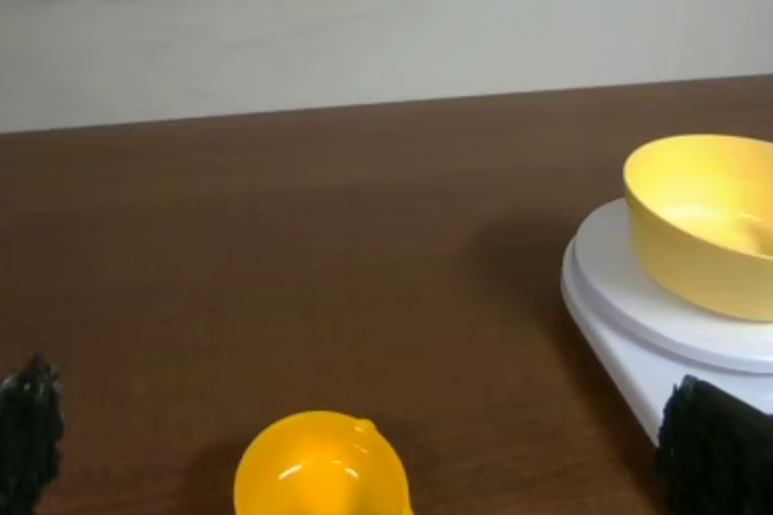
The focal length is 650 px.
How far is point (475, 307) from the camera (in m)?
0.38
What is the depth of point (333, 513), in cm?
25.6
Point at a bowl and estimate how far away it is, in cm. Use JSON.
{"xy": [759, 221], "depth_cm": 36.5}
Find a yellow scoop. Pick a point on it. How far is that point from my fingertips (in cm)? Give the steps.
Where the fingertips would meet: pixel (364, 409), depth ≈ 9.5 cm
Yellow scoop: pixel (319, 487), depth ≈ 25.8 cm
Ahead = object depth - fingertip depth = 25.8 - 9.5 = 16.3 cm
Right of the fingertips ≈ -2.0 cm
Down from the fingertips ≈ 8.9 cm
Straight-line distance = sqrt(ahead^2 + right^2 + down^2) = sqrt(16.3^2 + (-2.0)^2 + 8.9^2) = 18.7 cm
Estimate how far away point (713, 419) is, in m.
0.09
